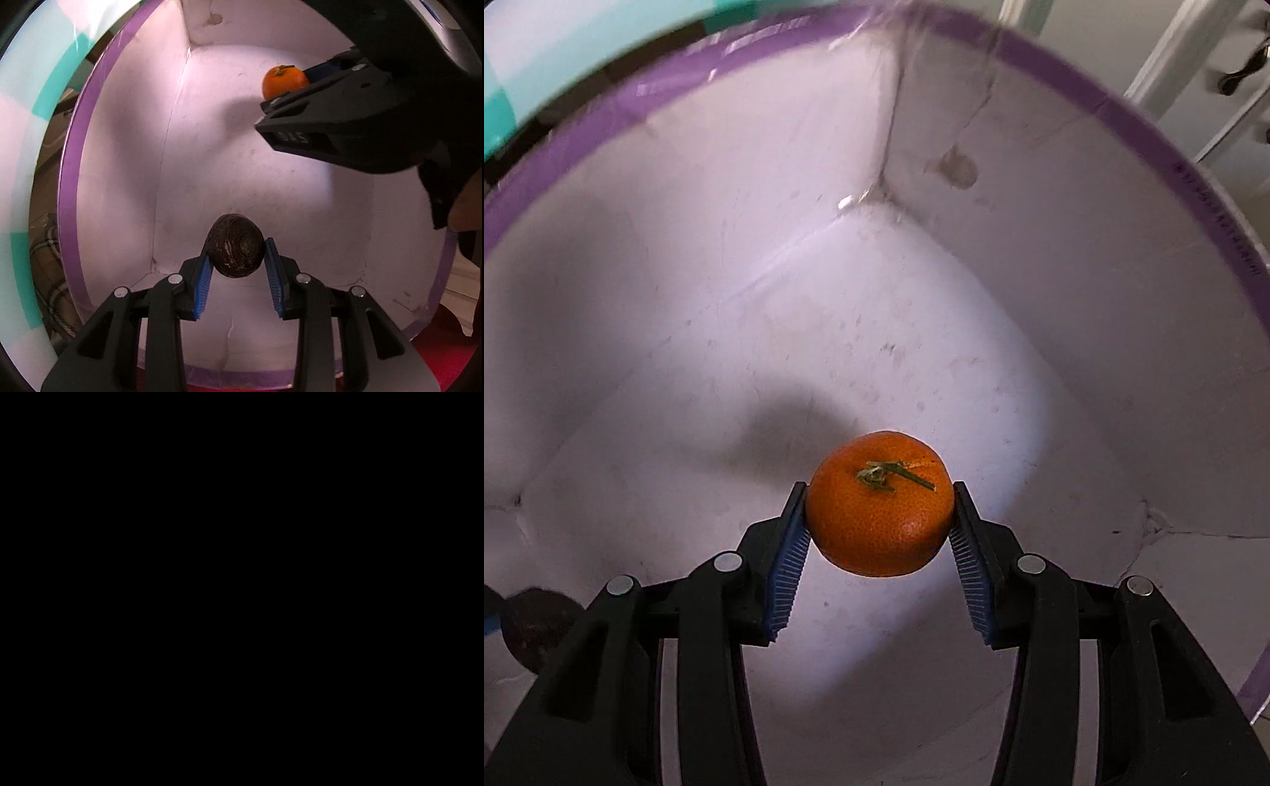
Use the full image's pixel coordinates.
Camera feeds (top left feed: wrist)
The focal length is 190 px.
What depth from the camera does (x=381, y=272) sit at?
0.473 ft

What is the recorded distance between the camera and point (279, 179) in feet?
0.555

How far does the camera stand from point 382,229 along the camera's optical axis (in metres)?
0.155

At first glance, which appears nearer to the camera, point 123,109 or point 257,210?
point 123,109

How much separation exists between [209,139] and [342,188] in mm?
141

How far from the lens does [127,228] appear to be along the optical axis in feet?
0.418

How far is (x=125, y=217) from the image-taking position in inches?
4.92

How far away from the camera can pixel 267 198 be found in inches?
6.63

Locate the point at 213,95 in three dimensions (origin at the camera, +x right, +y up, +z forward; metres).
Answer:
(-0.028, 0.107, 0.170)

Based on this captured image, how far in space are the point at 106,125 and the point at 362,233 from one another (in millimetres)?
248

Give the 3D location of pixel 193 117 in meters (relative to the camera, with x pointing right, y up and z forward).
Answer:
(-0.047, 0.081, 0.169)

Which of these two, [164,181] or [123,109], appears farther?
[164,181]

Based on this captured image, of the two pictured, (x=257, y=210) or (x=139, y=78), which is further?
(x=257, y=210)

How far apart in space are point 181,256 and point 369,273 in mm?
203

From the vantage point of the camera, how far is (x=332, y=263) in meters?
0.167

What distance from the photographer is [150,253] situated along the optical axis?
0.525 ft

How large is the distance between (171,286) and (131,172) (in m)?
0.101

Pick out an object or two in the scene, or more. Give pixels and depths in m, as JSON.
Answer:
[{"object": "dark brown fruit", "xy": [234, 244], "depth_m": 0.099}]
